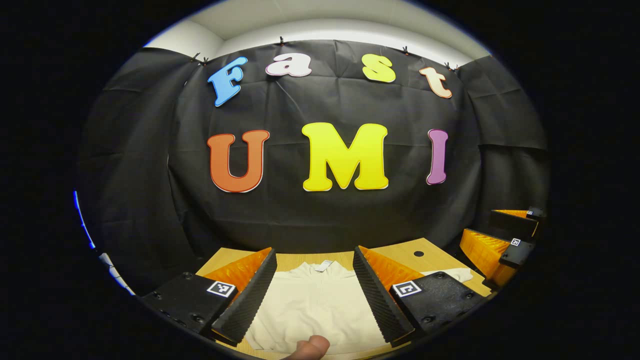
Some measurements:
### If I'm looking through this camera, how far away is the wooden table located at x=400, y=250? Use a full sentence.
The wooden table located at x=400, y=250 is at a depth of 62.3 cm.

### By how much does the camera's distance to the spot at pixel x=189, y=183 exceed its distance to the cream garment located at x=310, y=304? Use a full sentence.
How much farther the spot at pixel x=189, y=183 is than the cream garment located at x=310, y=304 from the camera: 23.1 cm.

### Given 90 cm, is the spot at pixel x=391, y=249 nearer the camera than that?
Yes.

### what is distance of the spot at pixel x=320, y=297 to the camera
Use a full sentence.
The spot at pixel x=320, y=297 has a depth from the camera of 37.1 cm.

